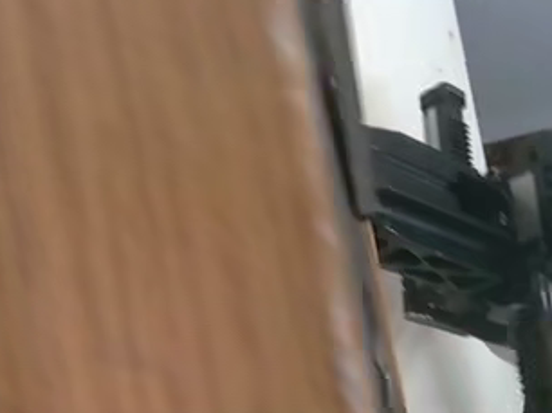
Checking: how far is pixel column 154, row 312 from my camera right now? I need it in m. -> About 0.052 meters
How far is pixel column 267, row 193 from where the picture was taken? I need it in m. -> About 0.053 meters
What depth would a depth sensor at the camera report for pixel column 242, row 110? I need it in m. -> About 0.053 meters
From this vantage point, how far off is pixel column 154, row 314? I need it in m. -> About 0.052 meters
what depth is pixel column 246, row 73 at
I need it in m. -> About 0.053 meters
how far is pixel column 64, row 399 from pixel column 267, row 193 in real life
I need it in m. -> About 0.022 meters
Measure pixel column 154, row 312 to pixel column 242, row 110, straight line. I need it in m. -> About 0.016 meters
